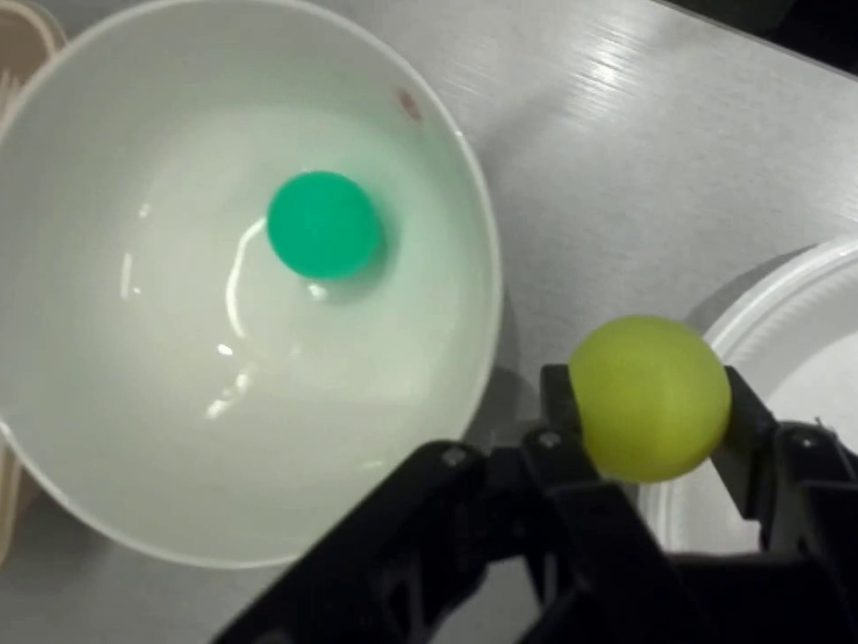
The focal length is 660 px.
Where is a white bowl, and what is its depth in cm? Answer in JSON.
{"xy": [144, 448], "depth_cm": 23.9}
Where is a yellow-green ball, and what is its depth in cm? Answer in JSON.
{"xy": [651, 394], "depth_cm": 14.8}
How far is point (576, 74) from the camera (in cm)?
26.6
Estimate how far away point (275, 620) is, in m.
0.08
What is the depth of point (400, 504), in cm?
10.6
